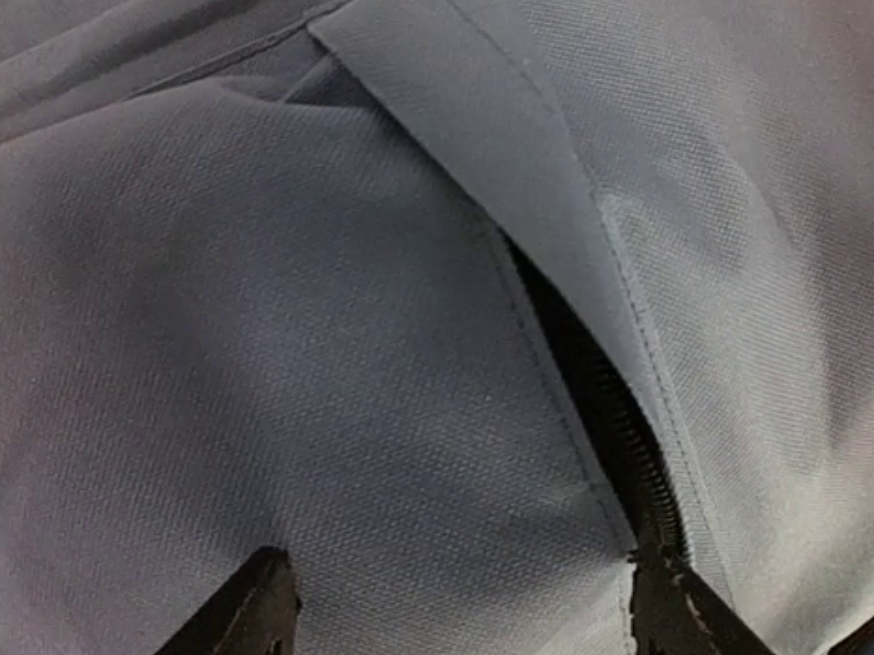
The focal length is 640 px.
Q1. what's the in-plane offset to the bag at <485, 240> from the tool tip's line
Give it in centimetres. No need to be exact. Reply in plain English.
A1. To line the gripper up with the bag at <485, 240>, it should move 0 cm to the right and 4 cm up.

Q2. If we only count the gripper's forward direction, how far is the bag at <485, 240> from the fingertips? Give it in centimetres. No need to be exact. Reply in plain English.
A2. Along the gripper's pointing direction, the bag at <485, 240> lies ahead of the fingertips by 5 cm.

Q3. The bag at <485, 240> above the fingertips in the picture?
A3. Yes.

